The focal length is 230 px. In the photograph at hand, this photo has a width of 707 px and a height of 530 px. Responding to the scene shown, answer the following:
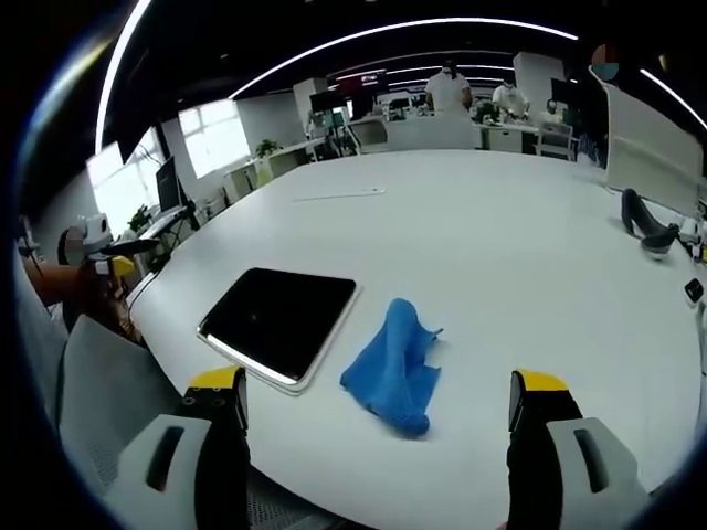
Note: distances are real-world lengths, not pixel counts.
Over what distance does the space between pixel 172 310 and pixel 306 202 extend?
46.5cm

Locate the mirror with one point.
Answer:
[280, 321]

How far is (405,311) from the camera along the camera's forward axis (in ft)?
0.71

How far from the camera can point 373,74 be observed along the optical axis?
205.7 centimetres

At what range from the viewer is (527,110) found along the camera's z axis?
7.226 ft

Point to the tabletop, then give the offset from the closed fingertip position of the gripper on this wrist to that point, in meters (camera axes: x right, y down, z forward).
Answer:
(498, 254), offset (0.179, -0.076, 0.171)

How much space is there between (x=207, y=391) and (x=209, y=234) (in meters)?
0.78

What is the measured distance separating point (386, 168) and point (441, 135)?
0.53 meters

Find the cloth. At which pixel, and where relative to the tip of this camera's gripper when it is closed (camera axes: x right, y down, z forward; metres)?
(393,370), offset (0.009, 0.024, 0.041)

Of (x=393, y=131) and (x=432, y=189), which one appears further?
(x=393, y=131)

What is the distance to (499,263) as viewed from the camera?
0.28 meters

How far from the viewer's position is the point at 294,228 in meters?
0.51

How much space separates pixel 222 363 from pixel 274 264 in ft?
0.68

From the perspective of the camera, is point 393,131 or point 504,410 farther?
point 393,131

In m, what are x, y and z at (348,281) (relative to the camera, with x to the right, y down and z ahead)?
(-0.025, 0.016, 0.307)

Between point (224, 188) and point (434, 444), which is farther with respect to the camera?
point (224, 188)

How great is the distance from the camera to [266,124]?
14.316ft

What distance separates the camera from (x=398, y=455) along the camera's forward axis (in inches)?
5.30

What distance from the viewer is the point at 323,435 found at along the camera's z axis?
0.16m

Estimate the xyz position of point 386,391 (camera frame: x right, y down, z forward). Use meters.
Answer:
(0.014, 0.093, 0.158)
